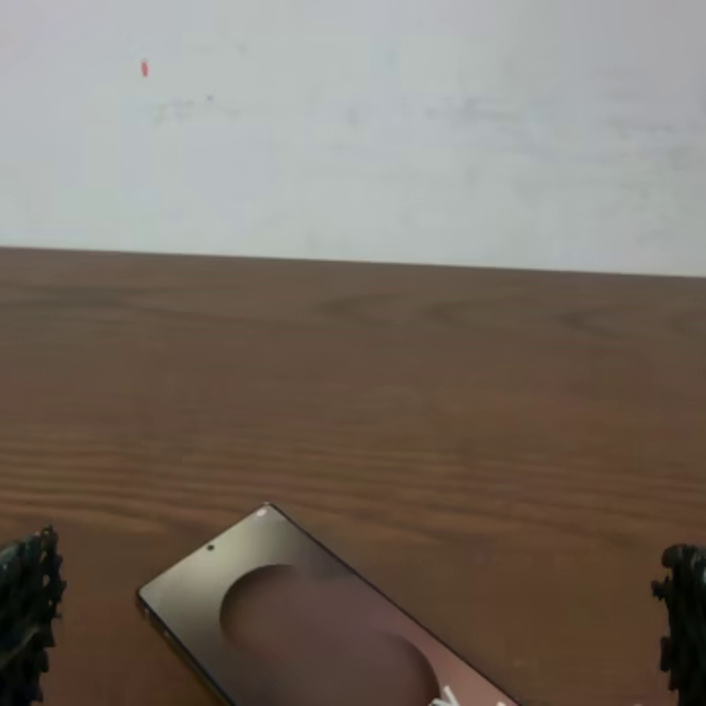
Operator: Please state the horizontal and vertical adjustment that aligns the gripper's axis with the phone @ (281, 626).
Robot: Left by 0.039 m; down by 0.147 m.
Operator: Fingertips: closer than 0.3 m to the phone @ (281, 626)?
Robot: Yes.
